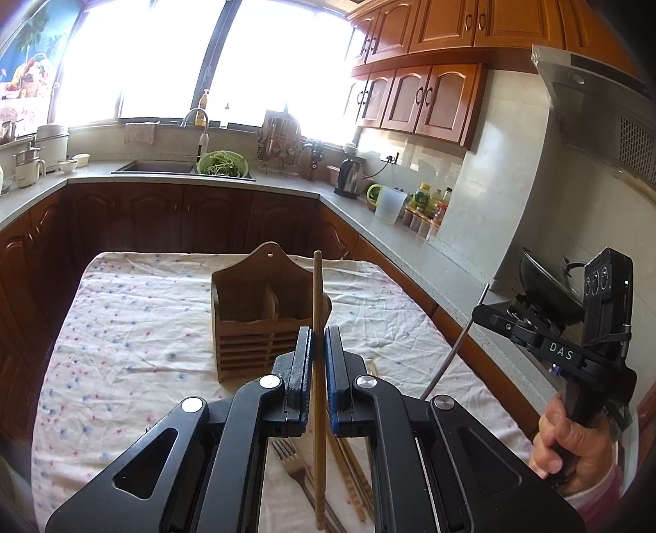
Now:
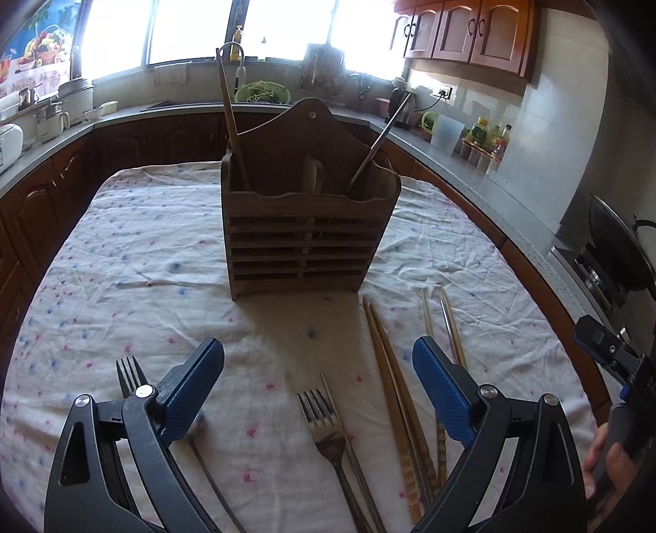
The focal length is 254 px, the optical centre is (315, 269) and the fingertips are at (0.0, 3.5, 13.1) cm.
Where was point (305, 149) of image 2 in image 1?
[266, 278]
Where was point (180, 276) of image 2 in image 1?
[177, 363]
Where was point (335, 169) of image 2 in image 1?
[287, 291]
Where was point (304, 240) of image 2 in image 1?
[268, 345]
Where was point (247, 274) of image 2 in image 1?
[229, 367]
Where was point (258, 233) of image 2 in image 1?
[238, 343]
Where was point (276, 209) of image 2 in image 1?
[249, 330]
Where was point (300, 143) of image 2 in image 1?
[262, 274]
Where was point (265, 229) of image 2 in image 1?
[242, 341]
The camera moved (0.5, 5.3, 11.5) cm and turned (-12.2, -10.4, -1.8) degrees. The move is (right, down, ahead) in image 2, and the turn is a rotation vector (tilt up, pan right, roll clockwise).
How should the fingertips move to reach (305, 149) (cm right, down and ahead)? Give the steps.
In image 1: (266, 278)
Lens distortion: too large to triangulate
Estimated depth ≈ 21.7 cm
Right of the camera ≈ -0.9 cm
Down from the camera ≈ -11.1 cm
From the fingertips = (right, down, depth) - fingertips = (-0.9, -11.1, 21.7) - (0.0, 3.5, 13.1) = (-0.9, -14.6, 8.6) cm
Between the fingers? no
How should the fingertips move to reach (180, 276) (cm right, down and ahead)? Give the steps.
In image 1: (177, 363)
Lens distortion: too large to triangulate
Estimated depth ≈ 25.1 cm
Right of the camera ≈ -14.9 cm
Down from the camera ≈ 0.8 cm
From the fingertips = (right, down, depth) - fingertips = (-14.9, 0.8, 25.1) - (0.0, 3.5, 13.1) = (-14.9, -2.7, 12.0) cm
Between the fingers? no
